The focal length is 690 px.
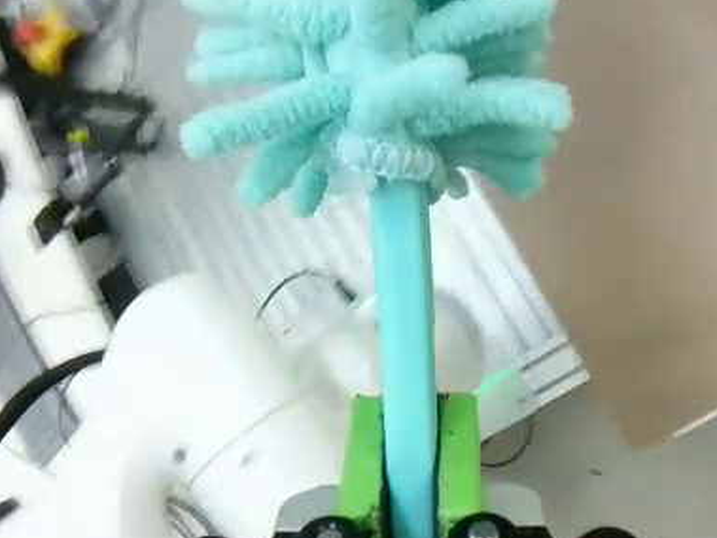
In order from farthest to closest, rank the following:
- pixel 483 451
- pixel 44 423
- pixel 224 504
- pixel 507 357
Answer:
pixel 483 451 > pixel 44 423 > pixel 507 357 > pixel 224 504

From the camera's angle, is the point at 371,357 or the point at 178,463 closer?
the point at 178,463

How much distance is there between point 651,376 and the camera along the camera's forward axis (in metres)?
0.534

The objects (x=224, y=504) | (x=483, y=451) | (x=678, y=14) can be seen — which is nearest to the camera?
(x=224, y=504)

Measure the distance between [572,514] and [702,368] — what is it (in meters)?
1.060

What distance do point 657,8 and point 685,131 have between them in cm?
10.7

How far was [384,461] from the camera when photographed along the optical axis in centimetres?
11.8

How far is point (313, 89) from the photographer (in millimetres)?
102

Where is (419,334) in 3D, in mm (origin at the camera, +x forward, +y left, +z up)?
(112, -10, -11)

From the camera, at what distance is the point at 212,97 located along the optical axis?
0.871 m

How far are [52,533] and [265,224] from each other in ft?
1.754

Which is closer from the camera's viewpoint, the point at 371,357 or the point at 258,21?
the point at 258,21

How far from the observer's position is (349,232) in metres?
0.800

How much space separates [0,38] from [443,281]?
2.639ft

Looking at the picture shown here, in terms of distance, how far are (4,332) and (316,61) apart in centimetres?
98.8

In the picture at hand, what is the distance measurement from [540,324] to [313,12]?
651 mm

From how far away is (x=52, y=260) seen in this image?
2.924ft

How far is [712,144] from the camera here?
1.624ft

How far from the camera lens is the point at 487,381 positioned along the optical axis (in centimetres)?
72.7

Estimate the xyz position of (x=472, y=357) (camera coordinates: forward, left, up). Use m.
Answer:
(0.708, -0.119, -0.093)

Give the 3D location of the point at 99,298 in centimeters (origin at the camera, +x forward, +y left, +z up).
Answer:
(87.9, 35.1, -3.9)

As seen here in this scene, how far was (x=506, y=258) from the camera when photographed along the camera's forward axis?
72.2cm

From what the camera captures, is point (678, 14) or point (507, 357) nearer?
point (678, 14)
